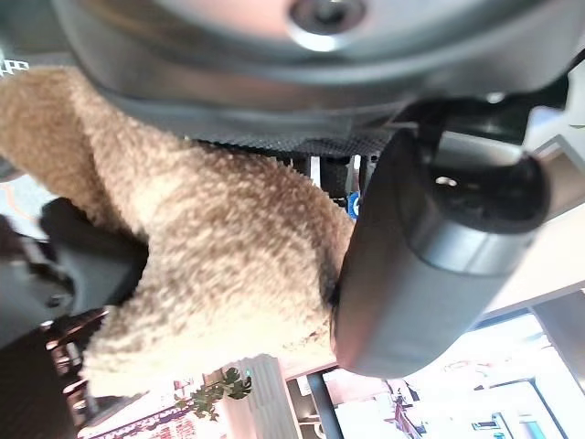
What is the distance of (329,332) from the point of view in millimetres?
89

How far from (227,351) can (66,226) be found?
59mm

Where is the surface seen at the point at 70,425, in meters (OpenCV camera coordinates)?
(-0.088, 0.073, 0.103)

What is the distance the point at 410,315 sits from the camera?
0.220ft

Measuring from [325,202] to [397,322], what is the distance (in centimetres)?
4.1

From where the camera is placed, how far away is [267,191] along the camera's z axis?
0.077 meters

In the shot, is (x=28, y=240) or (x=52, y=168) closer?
(x=28, y=240)

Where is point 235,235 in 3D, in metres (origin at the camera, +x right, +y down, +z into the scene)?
(-0.018, 0.001, 0.073)

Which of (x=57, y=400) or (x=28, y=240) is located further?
(x=57, y=400)

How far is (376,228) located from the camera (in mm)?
62

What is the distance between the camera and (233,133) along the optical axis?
0.209ft

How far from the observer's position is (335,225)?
0.292ft

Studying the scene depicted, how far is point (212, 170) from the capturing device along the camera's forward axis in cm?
7.4

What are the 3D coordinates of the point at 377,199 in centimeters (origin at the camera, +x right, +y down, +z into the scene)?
(1.6, -0.7, 6.1)

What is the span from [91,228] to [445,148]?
9.8cm

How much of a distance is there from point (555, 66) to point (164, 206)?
3.50 inches

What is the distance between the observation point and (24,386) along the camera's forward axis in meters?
0.097

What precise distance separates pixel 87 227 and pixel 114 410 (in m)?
0.079

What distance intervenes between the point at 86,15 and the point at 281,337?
0.266ft

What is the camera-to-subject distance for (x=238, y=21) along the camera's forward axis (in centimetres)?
4.3

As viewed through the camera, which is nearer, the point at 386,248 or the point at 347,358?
the point at 386,248
